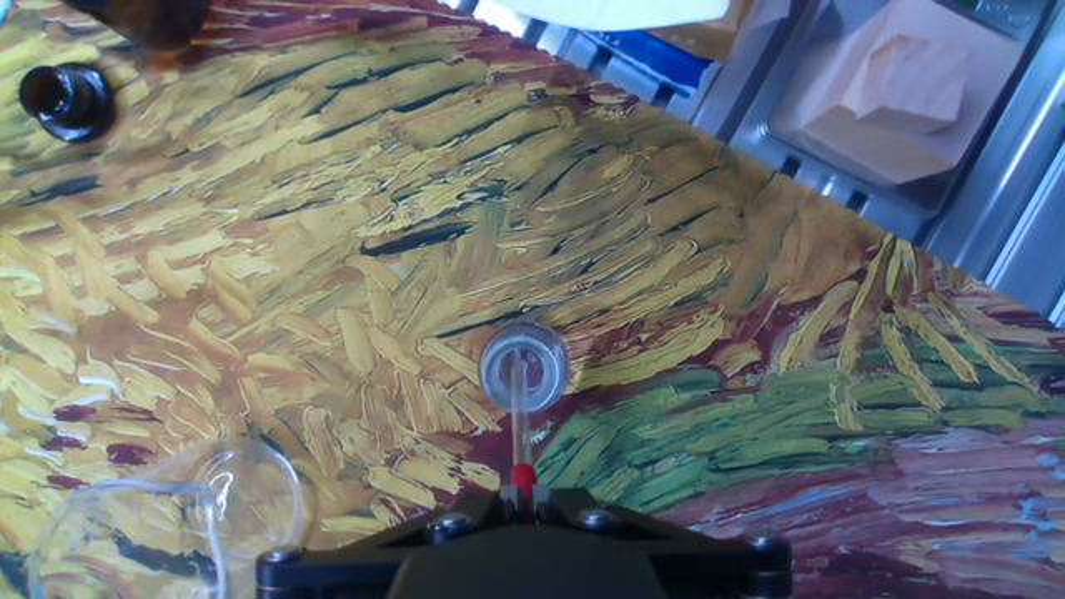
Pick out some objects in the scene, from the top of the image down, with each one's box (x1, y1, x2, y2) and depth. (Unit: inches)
1. wooden block: [647, 0, 754, 62], 13.6 in
2. wooden block: [854, 35, 970, 135], 11.9 in
3. amber glass bottle: [18, 63, 115, 143], 16.1 in
4. small clear glass vial: [479, 323, 569, 413], 13.7 in
5. clear glass beaker: [28, 438, 303, 599], 16.8 in

